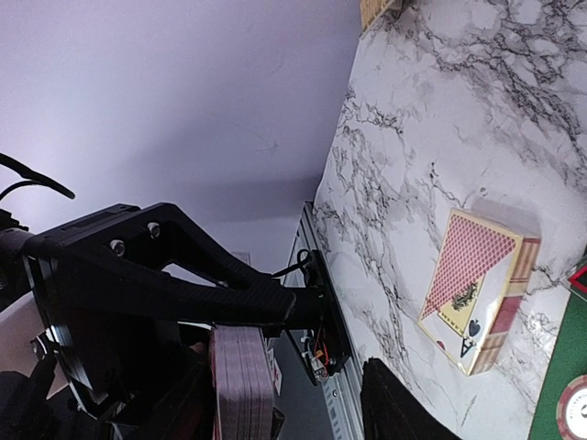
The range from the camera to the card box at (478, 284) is 15.9 cm.
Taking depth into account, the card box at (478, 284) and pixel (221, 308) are 14.9 cm apart.
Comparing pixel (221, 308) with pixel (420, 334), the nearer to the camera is pixel (221, 308).
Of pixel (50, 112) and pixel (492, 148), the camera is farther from pixel (50, 112).
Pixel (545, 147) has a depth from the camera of 13.4 cm.
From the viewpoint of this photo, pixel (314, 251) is 50.9 cm away.
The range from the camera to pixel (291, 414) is 55.5 cm.
